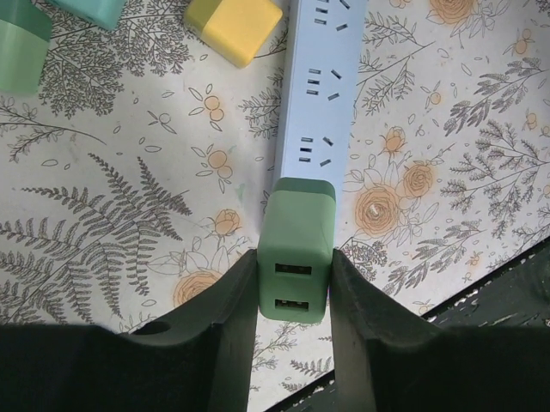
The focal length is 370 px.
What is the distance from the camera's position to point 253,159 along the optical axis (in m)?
0.258

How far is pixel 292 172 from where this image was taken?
9.37 inches

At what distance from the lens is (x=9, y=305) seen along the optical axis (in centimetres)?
24.2

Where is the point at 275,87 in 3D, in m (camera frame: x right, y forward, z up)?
(0.001, 0.252, 0.081)

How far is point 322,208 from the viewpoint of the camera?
0.453 feet

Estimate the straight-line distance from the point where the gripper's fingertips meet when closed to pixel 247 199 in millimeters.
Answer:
119

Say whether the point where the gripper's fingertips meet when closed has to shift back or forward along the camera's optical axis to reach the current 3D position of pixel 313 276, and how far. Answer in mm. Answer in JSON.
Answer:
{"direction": "back", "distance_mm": 24}

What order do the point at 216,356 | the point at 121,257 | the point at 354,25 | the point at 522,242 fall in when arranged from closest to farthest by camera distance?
the point at 216,356 → the point at 354,25 → the point at 121,257 → the point at 522,242

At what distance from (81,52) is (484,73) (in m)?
0.288

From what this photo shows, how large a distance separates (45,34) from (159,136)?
78 mm

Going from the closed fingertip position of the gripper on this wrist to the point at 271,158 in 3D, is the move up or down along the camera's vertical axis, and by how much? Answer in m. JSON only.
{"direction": "up", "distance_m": 0.054}

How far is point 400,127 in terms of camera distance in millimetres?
277

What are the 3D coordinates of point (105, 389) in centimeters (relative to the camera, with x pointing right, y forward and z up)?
(-1.6, 3.5, -1.7)

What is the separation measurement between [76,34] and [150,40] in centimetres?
4.1

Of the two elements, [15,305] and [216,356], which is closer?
[216,356]

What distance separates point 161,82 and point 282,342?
0.207 metres

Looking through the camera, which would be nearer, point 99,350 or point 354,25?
point 99,350

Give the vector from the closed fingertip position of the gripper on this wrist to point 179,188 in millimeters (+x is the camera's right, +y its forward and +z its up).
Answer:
(-72, 102, 32)

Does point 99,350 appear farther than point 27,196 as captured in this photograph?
No

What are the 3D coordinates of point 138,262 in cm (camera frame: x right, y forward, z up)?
(-9.1, 25.4, -3.8)

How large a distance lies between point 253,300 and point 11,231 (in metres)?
0.200

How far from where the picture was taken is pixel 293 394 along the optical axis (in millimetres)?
302

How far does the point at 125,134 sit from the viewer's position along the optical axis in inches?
9.37

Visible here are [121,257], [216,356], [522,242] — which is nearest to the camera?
[216,356]

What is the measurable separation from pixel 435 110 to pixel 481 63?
55 mm

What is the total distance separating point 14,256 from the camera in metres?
0.237

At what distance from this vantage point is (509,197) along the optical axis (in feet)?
1.024
